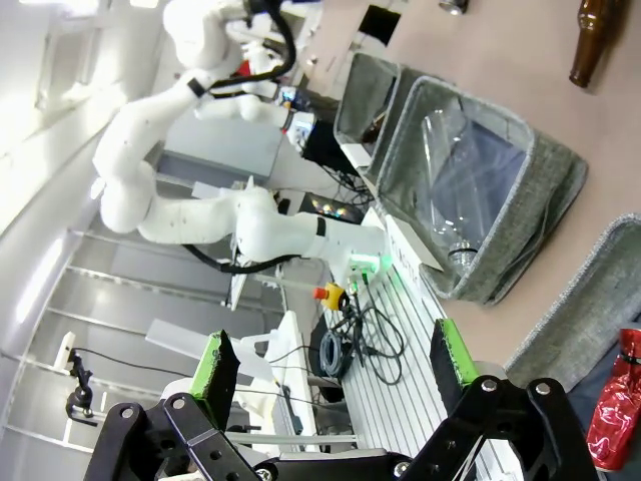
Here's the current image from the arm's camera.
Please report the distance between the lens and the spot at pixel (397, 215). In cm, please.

58.1 cm

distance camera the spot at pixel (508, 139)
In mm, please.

440 mm

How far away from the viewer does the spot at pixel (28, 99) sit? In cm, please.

211.1 cm

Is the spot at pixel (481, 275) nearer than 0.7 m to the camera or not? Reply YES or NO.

YES

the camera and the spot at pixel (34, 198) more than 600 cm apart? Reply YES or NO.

NO

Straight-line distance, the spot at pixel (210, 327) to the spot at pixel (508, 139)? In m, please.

3.701 m

